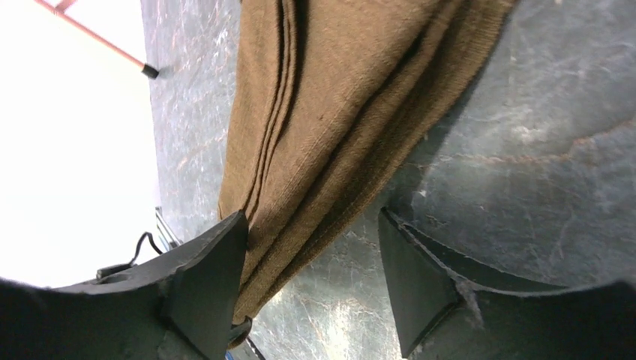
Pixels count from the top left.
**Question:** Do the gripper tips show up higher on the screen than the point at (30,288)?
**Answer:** yes

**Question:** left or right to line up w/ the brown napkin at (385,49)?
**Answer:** right

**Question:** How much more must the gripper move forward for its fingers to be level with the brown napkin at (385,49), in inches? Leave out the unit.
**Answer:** 0.9

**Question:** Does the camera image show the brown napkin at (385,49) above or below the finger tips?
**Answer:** above

